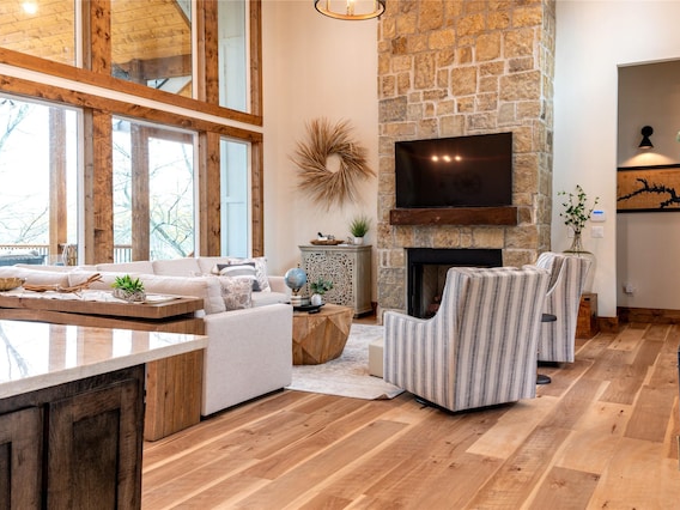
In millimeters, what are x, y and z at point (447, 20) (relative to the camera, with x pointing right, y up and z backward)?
(1164, 2541, -6847)

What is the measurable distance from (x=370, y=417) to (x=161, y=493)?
139 centimetres

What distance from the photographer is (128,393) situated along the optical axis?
1.47m

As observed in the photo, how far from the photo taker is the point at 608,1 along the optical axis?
660 cm

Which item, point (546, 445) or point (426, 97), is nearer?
point (546, 445)

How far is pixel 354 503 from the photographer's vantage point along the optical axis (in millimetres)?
2502

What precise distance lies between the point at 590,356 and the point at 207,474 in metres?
3.78

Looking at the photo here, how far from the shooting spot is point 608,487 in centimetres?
264

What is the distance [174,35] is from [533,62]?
12.9 feet

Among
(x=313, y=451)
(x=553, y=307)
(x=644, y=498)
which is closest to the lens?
(x=644, y=498)

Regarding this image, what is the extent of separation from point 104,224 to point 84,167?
1.85ft

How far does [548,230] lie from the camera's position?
684 cm

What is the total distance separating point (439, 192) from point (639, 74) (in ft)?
8.87

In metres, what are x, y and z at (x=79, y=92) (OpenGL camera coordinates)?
(-2.38, 1.48, -5.80)

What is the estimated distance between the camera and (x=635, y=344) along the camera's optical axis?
19.4 feet

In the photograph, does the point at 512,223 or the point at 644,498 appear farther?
the point at 512,223

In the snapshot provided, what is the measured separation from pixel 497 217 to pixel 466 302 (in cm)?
333

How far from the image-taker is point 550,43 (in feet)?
21.8

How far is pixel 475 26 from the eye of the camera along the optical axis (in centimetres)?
667

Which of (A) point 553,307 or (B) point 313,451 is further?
(A) point 553,307

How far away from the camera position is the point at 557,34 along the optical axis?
6.87 meters

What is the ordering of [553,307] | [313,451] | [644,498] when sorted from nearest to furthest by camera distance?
1. [644,498]
2. [313,451]
3. [553,307]

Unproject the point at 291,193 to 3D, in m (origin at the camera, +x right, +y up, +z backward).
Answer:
(-0.65, 0.83, -8.54)
